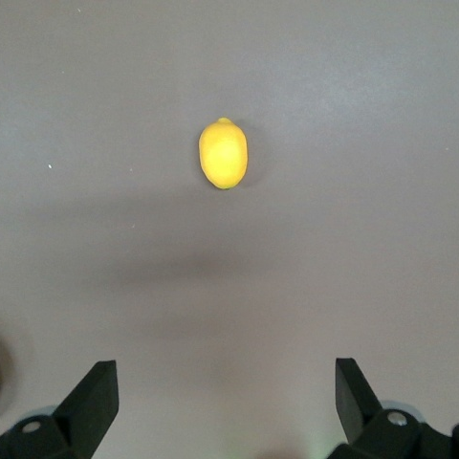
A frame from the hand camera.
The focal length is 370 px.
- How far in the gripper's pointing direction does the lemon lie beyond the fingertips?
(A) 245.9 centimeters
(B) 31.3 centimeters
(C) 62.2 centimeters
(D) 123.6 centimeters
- B
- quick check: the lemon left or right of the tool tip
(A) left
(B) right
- A
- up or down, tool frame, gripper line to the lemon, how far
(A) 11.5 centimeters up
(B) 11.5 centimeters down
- A
